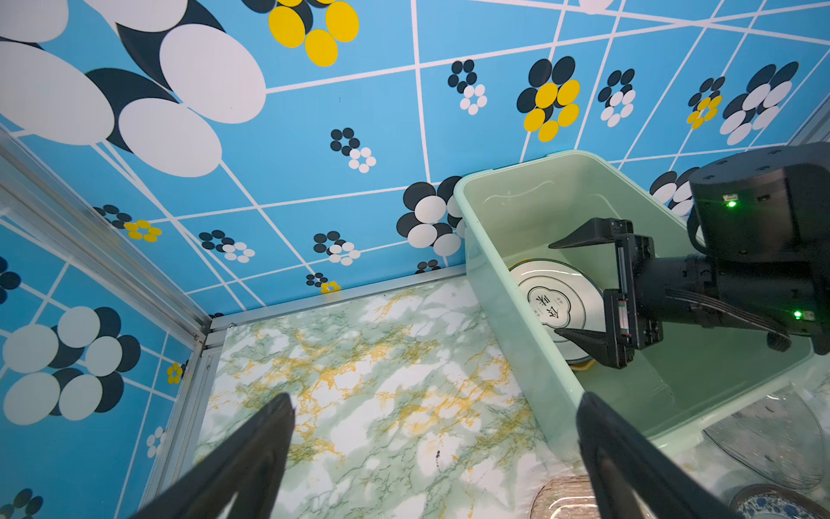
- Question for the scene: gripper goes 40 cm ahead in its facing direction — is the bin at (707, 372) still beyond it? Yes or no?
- No
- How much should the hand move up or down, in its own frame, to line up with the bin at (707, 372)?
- Down 21.1 cm
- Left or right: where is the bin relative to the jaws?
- Right
